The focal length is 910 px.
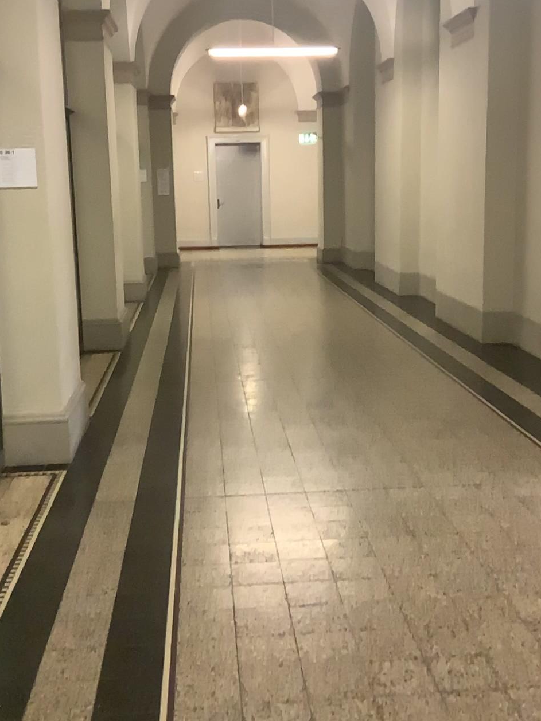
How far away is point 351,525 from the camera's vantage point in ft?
13.6

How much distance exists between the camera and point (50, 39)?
4793 millimetres

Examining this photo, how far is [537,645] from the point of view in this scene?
3.05m

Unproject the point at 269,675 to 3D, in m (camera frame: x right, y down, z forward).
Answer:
(0.00, 0.99, 2.92)

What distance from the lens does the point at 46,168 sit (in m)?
4.87

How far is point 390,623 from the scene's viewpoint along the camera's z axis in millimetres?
3227

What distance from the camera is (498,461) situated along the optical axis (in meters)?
4.93

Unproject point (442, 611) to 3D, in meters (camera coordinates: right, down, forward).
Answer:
(0.61, 0.90, 3.31)

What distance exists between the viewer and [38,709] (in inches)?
108

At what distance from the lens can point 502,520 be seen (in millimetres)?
4120

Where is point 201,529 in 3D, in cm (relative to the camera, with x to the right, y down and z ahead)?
(-31, 76, 414)

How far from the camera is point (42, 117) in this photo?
189 inches
